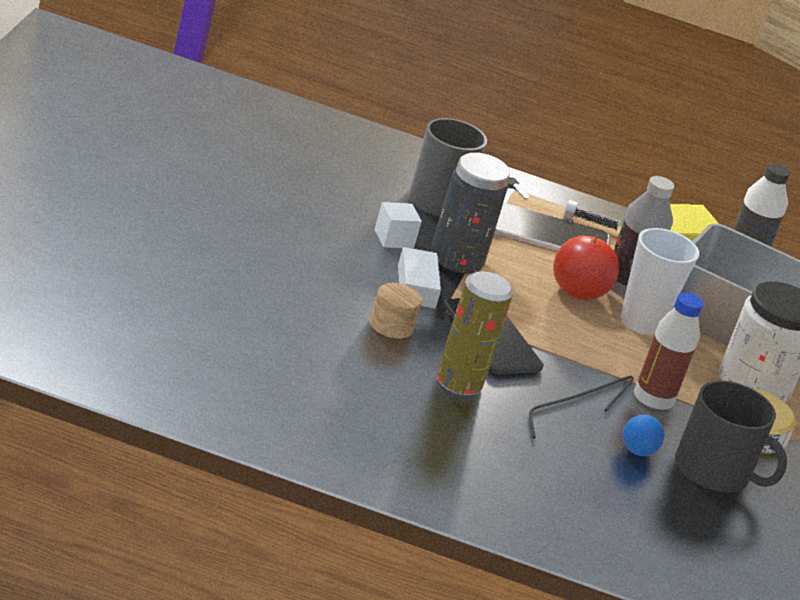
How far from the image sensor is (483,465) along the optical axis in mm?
2244

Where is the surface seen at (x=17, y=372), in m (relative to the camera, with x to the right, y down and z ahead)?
(-0.390, 0.074, 2.183)

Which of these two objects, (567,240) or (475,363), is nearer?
(475,363)

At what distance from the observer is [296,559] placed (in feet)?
10.856

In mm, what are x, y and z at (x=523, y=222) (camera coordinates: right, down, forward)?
(155, -97, 2682)

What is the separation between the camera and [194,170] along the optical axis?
8.572ft

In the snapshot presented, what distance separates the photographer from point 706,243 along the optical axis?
265.6 centimetres

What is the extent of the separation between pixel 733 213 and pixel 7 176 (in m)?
2.448

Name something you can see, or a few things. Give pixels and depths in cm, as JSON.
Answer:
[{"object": "cup", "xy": [656, 278], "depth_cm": 249.2}, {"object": "block", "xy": [397, 225], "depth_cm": 255.6}]

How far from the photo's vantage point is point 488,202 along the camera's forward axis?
8.205 ft

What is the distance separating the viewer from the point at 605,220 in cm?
272.2

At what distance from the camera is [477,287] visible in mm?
2279

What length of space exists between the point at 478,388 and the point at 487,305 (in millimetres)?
113

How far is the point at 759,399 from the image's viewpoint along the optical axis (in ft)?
7.637

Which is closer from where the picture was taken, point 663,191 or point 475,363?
point 475,363

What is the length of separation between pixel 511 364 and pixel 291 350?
0.830ft

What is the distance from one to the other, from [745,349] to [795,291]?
9.2cm

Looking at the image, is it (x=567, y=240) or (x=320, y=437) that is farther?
(x=567, y=240)
